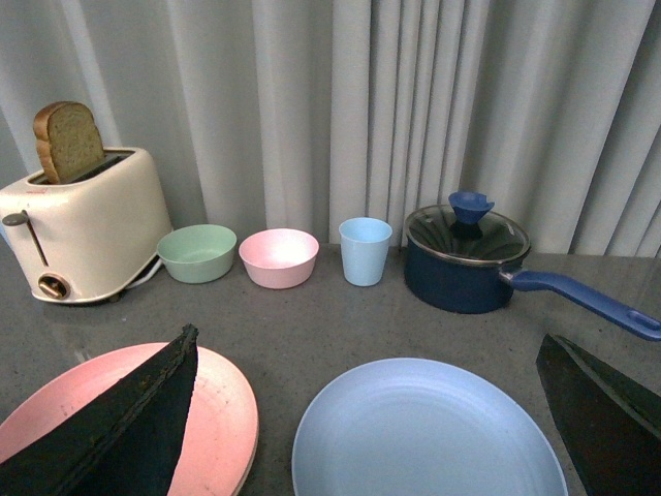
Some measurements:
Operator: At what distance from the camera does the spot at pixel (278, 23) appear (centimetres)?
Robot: Roughly 53.2 centimetres from the viewpoint.
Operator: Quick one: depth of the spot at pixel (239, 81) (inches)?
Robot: About 24.3 inches.
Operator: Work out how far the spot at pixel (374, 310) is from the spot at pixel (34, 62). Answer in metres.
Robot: That's roughly 0.613 metres.
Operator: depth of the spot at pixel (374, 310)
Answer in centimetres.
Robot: 56.6 centimetres.
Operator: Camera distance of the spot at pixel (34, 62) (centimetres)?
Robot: Estimated at 59.9 centimetres.
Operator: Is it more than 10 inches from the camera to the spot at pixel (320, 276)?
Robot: Yes.
